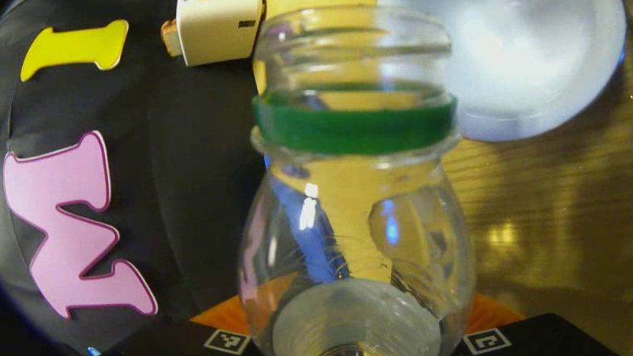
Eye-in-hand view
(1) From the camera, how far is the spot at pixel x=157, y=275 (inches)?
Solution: Depth: 15.0 inches.
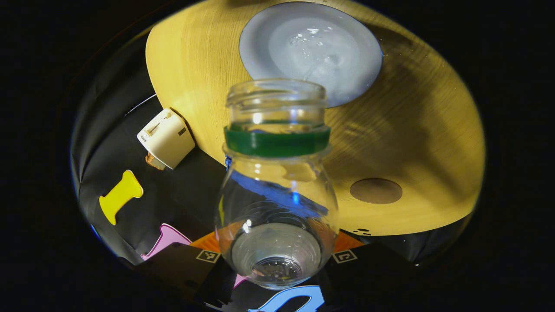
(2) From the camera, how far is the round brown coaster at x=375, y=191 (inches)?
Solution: Depth: 9.0 inches.
